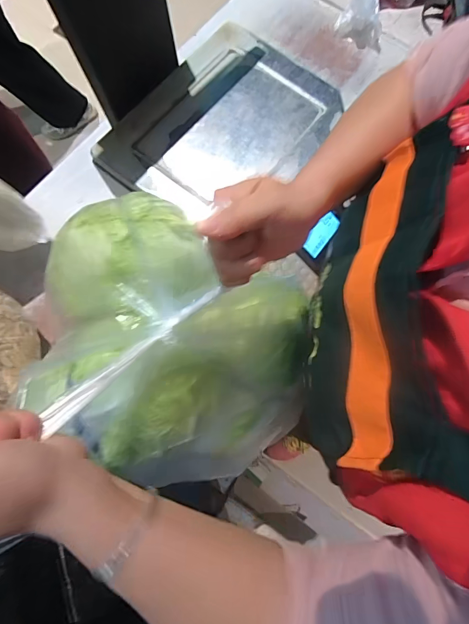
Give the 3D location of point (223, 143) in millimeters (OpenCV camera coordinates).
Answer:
(-15, -270, 548)

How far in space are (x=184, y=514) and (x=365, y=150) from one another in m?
0.340

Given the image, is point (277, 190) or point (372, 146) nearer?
point (277, 190)

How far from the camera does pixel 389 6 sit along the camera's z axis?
745mm

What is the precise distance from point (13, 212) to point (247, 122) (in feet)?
1.274

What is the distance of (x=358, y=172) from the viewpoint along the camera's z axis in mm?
306

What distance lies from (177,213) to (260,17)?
698 mm

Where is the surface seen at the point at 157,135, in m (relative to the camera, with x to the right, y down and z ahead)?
(-0.117, -0.282, 0.553)

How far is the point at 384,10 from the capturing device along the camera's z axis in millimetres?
746

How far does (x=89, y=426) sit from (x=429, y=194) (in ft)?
1.186

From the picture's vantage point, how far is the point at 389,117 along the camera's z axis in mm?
309

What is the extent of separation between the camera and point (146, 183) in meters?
0.540

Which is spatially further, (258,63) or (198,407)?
(258,63)

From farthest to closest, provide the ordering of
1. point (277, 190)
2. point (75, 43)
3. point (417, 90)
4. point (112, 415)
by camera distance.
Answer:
point (75, 43) > point (112, 415) > point (417, 90) > point (277, 190)

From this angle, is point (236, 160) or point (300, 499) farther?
point (300, 499)

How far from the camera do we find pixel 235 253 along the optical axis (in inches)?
10.25

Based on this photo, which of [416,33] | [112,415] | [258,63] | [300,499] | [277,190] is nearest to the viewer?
[277,190]

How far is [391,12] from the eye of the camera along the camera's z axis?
74.8 centimetres

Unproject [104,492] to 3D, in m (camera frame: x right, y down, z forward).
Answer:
(-0.084, 0.116, 0.259)

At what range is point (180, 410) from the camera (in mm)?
362

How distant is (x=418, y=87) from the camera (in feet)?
0.938

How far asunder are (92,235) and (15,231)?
0.826 feet

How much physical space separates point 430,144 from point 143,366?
304mm
